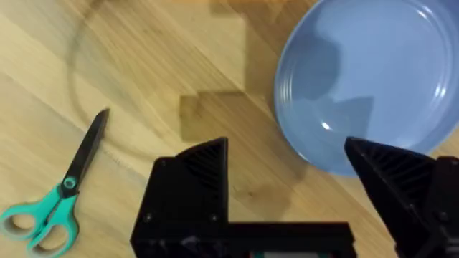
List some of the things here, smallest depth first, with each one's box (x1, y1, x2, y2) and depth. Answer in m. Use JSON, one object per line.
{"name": "blue plate", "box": [274, 0, 459, 176], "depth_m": 0.247}
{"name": "teal handled scissors", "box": [0, 109, 108, 258], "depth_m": 0.289}

